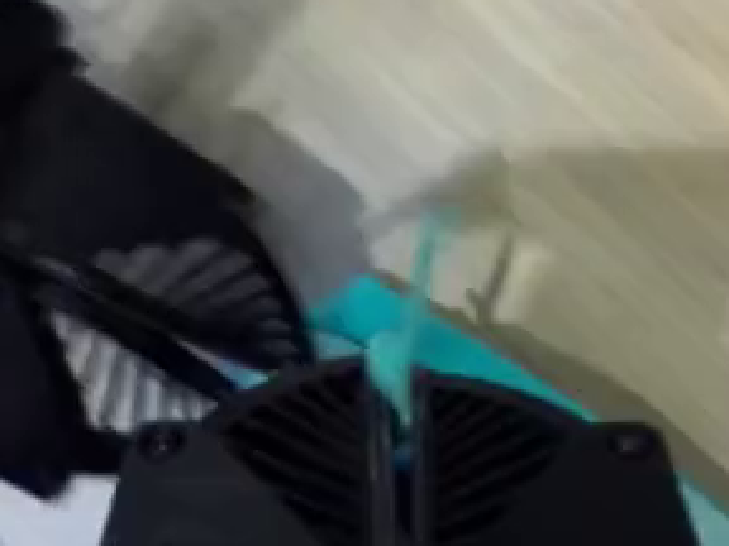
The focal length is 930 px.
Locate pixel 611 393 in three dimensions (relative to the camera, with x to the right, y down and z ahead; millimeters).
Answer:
(79, 38, 292)

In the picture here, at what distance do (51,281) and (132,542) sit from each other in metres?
0.077

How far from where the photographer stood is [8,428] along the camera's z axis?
0.201m

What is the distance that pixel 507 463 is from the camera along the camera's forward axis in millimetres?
167

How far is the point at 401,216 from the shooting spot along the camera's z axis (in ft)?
0.986

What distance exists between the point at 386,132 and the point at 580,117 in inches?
2.42

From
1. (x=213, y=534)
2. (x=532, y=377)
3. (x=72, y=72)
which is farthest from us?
(x=532, y=377)

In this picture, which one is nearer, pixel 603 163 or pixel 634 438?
pixel 634 438

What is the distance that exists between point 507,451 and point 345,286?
0.140m

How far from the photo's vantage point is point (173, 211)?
20.4 centimetres

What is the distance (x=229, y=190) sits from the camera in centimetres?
20.7

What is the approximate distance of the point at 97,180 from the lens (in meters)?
0.197

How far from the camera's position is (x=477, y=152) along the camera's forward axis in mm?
295

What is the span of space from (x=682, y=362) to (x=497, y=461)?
0.141 m

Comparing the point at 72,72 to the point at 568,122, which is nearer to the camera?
the point at 72,72

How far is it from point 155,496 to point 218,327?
6.6 centimetres

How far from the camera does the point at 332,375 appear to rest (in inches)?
7.29

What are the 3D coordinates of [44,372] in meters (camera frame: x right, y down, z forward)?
(-0.068, 0.021, 0.199)

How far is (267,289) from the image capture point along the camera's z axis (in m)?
0.215

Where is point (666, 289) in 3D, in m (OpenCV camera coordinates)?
(0.095, 0.005, 0.287)

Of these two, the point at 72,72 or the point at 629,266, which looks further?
the point at 629,266

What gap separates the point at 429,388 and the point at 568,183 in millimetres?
132

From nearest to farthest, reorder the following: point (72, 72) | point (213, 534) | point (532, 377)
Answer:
point (213, 534)
point (72, 72)
point (532, 377)
